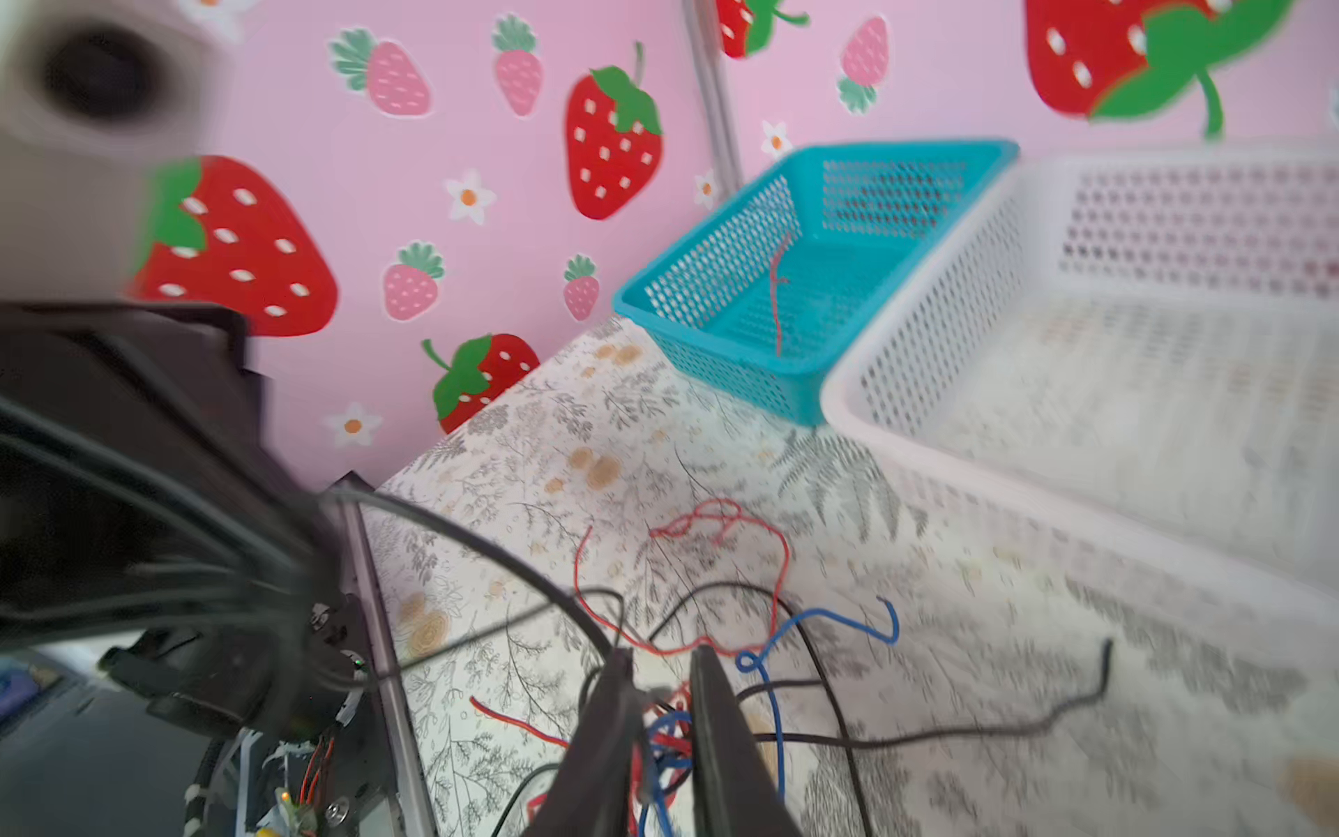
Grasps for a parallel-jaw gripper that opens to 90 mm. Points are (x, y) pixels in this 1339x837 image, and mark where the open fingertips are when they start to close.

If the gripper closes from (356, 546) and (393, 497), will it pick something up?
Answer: No

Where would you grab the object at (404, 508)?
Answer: [[430, 558], [462, 505]]

